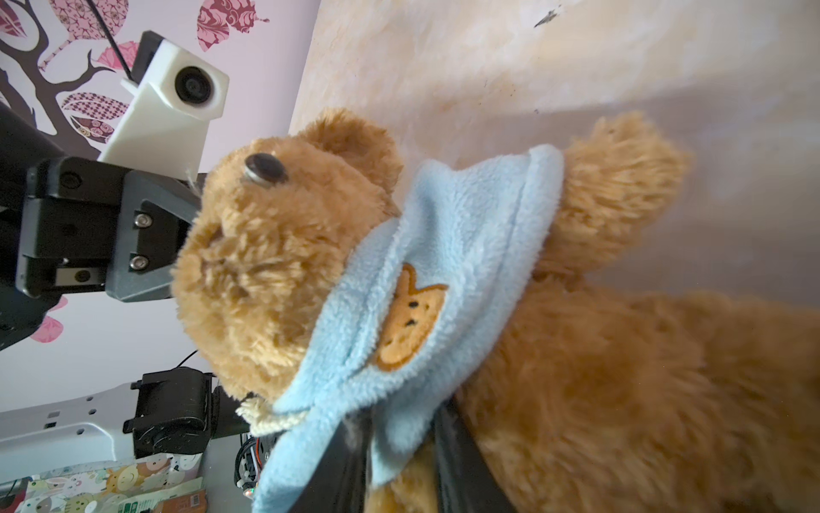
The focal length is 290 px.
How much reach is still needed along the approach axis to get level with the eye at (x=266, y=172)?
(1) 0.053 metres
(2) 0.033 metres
2
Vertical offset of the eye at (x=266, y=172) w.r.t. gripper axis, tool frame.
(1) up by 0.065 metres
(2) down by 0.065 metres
1
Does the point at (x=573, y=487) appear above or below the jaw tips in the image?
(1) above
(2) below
2
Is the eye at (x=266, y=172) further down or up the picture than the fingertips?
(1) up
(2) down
1
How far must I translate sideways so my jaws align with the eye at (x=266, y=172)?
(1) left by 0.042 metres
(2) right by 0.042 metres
1
